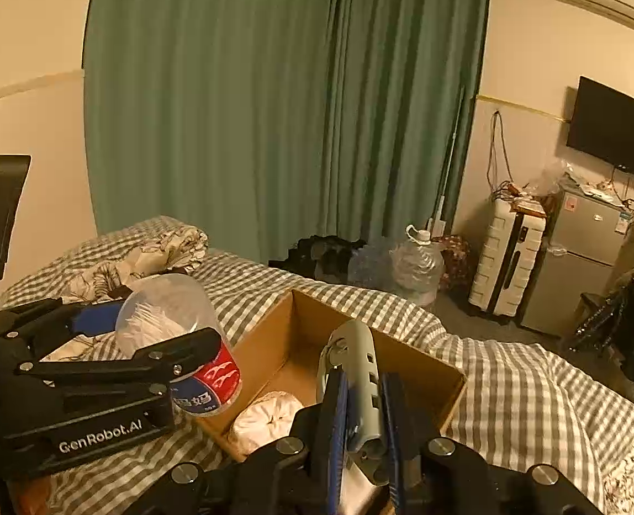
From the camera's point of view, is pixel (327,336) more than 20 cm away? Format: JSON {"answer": true}
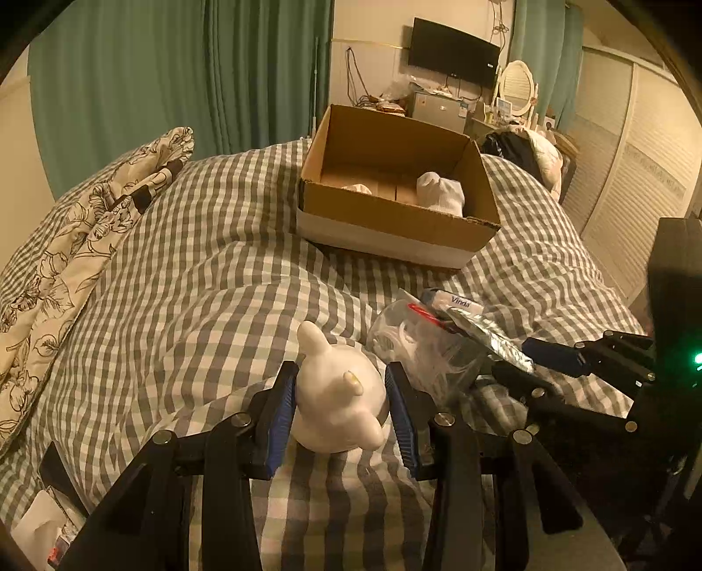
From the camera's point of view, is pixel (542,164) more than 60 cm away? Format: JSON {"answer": true}
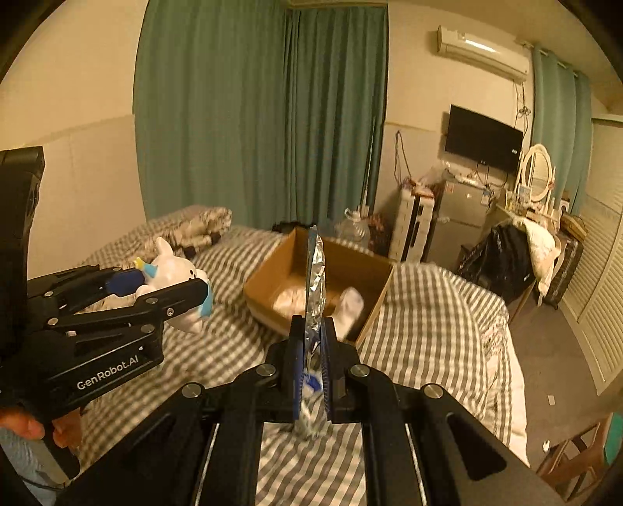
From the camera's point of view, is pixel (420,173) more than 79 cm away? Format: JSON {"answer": true}
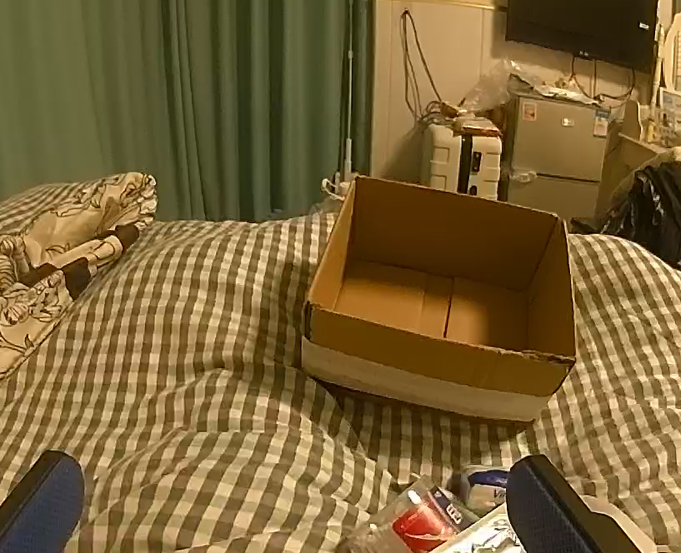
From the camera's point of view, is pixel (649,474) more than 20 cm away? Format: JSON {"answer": true}
